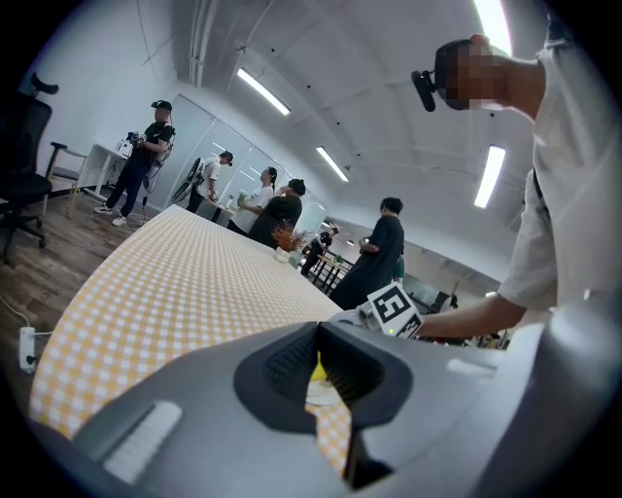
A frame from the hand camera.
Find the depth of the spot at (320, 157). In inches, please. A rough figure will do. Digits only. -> 166
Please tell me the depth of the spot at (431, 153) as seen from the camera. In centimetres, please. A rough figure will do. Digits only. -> 224
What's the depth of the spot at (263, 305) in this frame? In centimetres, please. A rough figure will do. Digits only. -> 37
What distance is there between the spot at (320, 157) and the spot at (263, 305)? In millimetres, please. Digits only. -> 4893
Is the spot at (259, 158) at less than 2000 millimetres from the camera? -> No.
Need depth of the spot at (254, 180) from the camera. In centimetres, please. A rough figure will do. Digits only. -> 335
